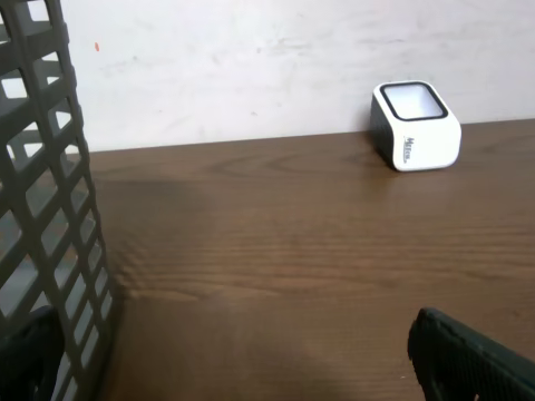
Query: If the gripper were to line up with the white barcode scanner, would it shift left or right? Answer in JSON.
Result: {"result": "right"}
Query: How far is the white barcode scanner from where the picture was taken in centimetres? No need to be exact. Answer in JSON.
Result: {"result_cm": 45}
